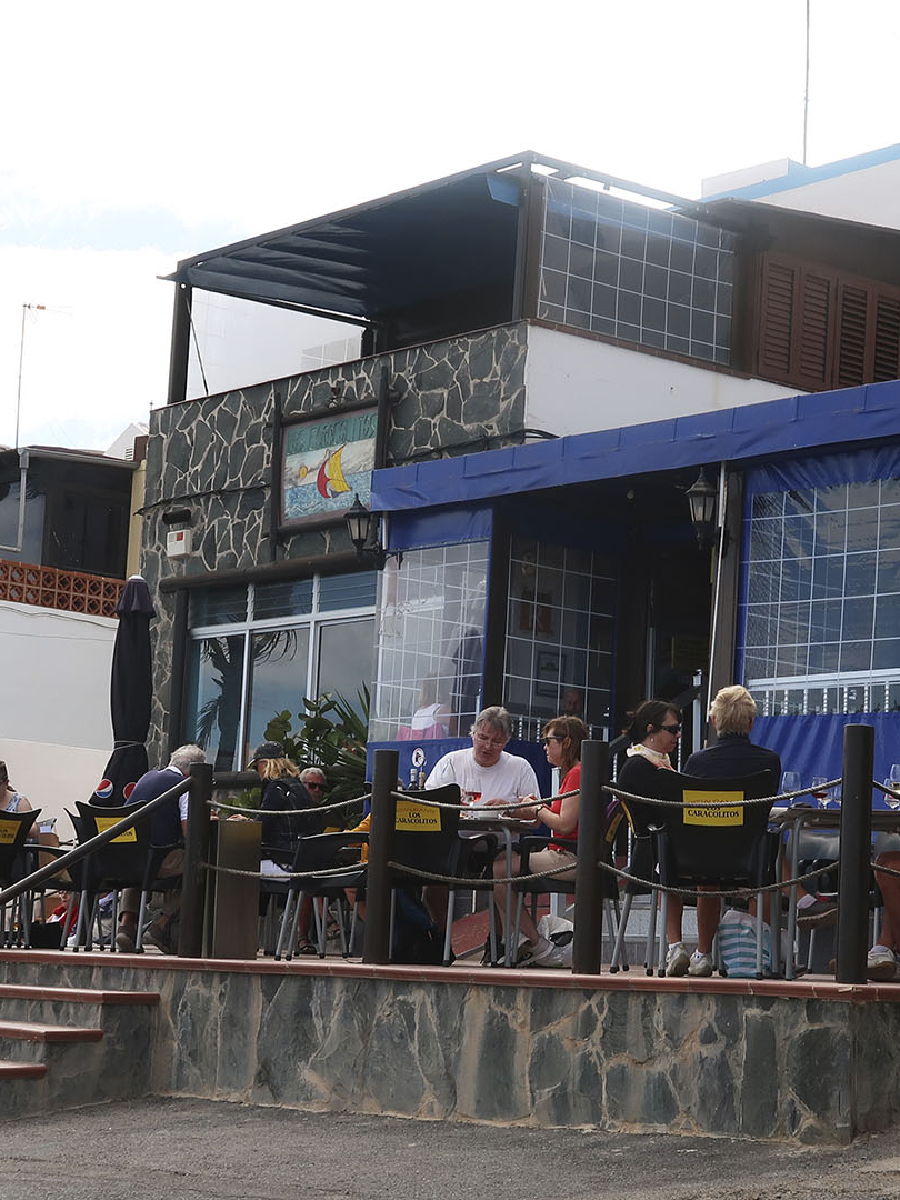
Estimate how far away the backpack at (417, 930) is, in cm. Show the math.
Edge pixels: (406, 888), (406, 964)
Physical size ≈ 37.6 cm
Size in the image = 964 − 888 = 76 px
Focal length ≈ 2160 px
Distance = focal length × physical size / size in the image = 2160 × 37.6 / 76 = 1068.6 cm
